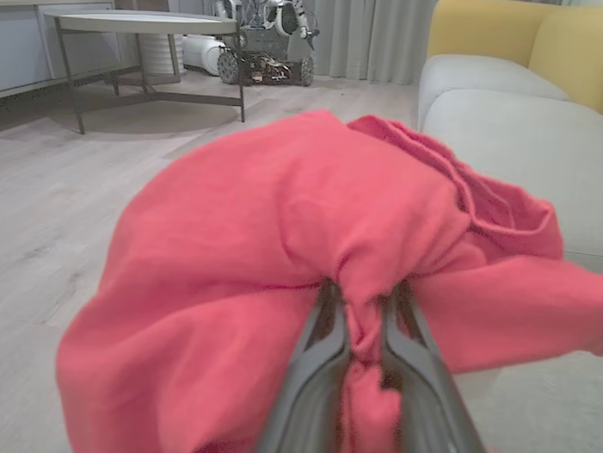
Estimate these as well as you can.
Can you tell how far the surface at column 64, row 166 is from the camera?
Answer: Roughly 5.4 feet from the viewpoint.
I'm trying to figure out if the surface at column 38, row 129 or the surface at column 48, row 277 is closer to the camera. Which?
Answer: The surface at column 48, row 277 is nearer the lens.
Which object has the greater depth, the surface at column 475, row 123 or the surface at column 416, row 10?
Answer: That's the surface at column 416, row 10.
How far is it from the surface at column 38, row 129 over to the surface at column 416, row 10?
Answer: roughly 9.1 feet
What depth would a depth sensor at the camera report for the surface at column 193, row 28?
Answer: The camera is 6.3 feet from the surface at column 193, row 28.
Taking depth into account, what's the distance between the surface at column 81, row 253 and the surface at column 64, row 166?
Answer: They're about 2.2 feet apart.
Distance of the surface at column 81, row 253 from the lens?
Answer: Roughly 3.7 feet from the viewpoint.
